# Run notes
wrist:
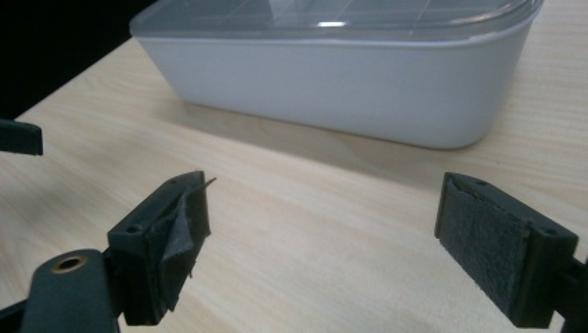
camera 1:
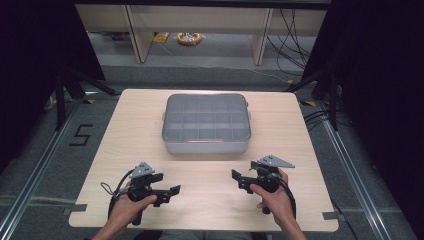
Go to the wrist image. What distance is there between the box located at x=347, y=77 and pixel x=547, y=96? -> about 0.150 m
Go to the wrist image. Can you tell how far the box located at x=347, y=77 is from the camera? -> about 0.185 m
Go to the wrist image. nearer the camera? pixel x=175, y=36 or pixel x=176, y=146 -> pixel x=175, y=36
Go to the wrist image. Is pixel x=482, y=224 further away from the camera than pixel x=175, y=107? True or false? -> false
